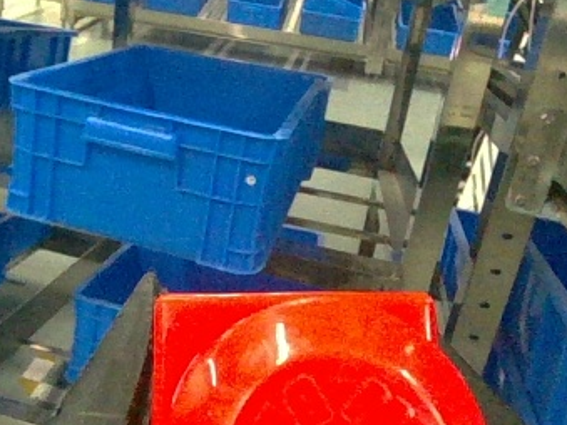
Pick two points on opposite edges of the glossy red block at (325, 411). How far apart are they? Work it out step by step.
Physical size: about 3.3 cm
Endpoints: (153, 411), (482, 411)
Size in pixels = 482 - 153 = 329 px
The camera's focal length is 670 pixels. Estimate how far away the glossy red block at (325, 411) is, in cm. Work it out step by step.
Distance from the camera = focal length * physical size / size in pixels = 670 * 3.3 / 329 = 6.7 cm
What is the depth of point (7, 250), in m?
1.49
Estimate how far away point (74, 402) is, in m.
0.07
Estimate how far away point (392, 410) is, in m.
0.06
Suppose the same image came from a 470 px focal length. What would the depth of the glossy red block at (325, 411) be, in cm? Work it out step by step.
Distance from the camera = focal length * physical size / size in pixels = 470 * 3.3 / 329 = 4.7 cm
